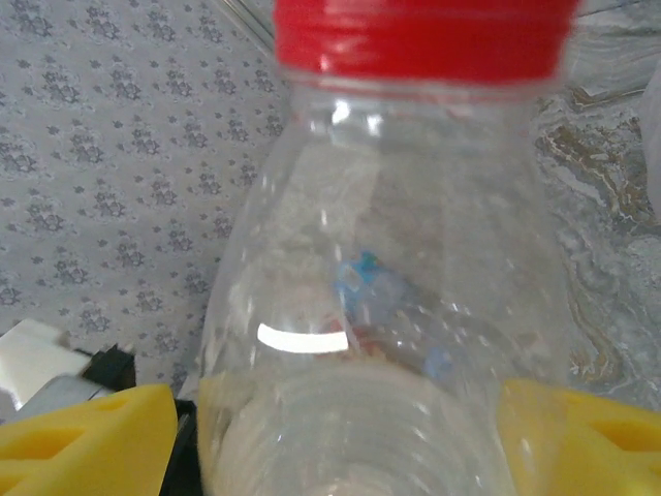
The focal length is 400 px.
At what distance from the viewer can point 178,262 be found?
714 mm

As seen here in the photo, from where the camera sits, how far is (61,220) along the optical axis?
581mm

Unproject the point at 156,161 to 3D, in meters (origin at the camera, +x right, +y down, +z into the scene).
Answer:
(-0.290, -0.143, 0.663)

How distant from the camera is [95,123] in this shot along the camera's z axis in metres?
0.594

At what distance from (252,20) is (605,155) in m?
0.617

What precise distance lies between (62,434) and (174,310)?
2.280 feet

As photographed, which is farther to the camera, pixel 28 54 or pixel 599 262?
pixel 28 54

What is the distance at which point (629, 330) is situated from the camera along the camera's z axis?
331 mm

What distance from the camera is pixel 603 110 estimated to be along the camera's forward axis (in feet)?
1.390

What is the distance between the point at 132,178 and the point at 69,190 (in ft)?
0.298

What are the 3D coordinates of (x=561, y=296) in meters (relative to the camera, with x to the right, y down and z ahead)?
(0.214, 0.044, 0.374)

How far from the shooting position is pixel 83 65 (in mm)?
573

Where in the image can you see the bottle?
(392,341)

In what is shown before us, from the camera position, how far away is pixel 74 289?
0.606 m

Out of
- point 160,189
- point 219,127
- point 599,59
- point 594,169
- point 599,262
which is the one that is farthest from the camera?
point 219,127

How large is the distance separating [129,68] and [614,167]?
66.0 cm

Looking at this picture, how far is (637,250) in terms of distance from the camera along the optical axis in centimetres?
35.1

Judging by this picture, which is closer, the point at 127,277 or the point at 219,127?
the point at 127,277
